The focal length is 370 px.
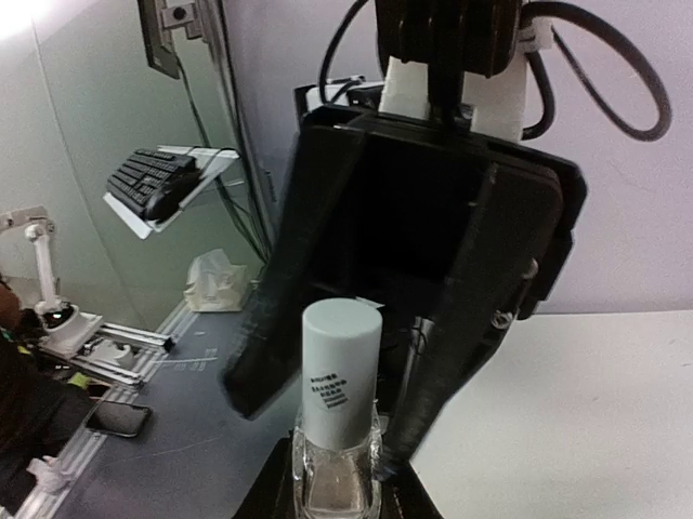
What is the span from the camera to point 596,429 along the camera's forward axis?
1.383 feet

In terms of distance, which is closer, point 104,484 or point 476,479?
point 476,479

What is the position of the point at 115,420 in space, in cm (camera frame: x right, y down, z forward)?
(-41.6, 29.8, 56.6)

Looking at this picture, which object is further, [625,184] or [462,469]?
[625,184]

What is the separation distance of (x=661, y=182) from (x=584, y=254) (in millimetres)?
205

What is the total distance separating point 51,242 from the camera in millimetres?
733

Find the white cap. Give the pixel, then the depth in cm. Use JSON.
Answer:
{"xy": [341, 362], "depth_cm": 6.6}

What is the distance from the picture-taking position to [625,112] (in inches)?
17.66

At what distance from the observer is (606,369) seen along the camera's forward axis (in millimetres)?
506

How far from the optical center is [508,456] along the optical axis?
1.413ft

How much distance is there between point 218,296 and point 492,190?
0.796 m

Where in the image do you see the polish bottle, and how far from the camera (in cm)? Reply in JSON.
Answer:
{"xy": [336, 476], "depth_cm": 7.1}

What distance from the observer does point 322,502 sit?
70 mm

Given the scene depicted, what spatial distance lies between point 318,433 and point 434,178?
0.253 feet

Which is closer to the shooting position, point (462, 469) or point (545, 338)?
point (462, 469)

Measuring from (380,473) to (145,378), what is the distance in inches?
29.22

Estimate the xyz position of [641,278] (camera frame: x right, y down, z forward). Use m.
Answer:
(0.604, 0.036, 0.575)

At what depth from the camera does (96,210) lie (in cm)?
117.9

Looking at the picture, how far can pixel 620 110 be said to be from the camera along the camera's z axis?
1.476 ft
